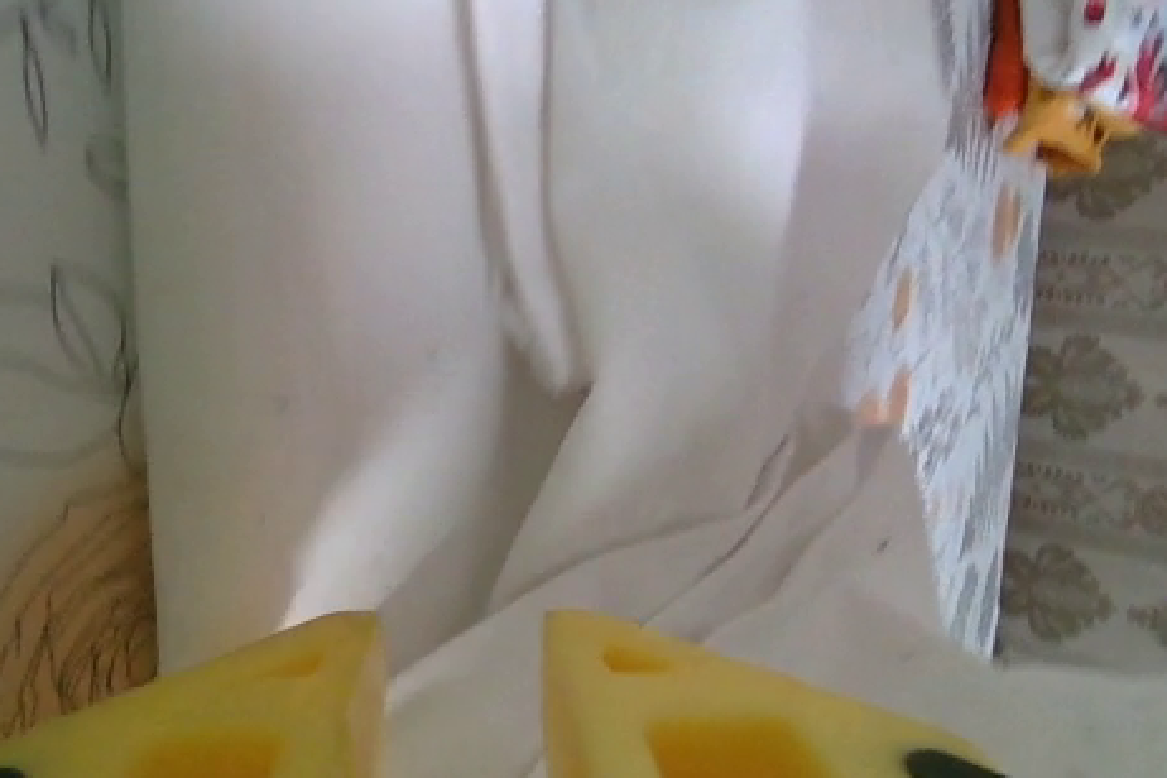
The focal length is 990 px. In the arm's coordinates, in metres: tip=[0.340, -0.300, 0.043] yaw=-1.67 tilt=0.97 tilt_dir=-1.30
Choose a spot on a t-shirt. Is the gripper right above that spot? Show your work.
T-shirt: pixel (337, 142)
Spot straight below the gripper: (288, 590)
Error right in the image ≈ 0.010 m
Error up in the image ≈ 0.048 m
Image right, in the arm's axes = (cos(yaw), sin(yaw)) = (cos(-1.67), sin(-1.67)) = (-0.099, -0.995)
Image up, in the arm's axes = (-sin(yaw), cos(yaw)) = (0.995, -0.099)
Move = error right * image right + error up * image up = 0.010 * (-0.099, -0.995) + 0.048 * (0.995, -0.099) = (0.047, -0.015) m
Goal = tip + move = (0.340, -0.300) + (0.047, -0.015) = (0.387, -0.315) m
Length of the move = sqrt(0.047^2 + (-0.015)^2) = 0.049 m
Lined up (within 0.02 m)? 0.049 >= 0.02, so no
